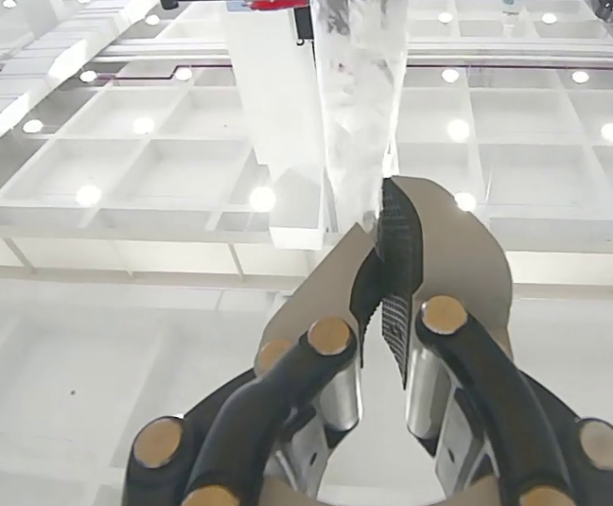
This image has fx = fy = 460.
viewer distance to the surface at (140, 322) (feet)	15.0
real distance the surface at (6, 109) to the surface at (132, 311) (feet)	8.7
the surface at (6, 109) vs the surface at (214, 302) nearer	surface at (214, 302)
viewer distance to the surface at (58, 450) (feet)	14.1
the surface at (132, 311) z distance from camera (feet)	15.2
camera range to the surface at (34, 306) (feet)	16.1
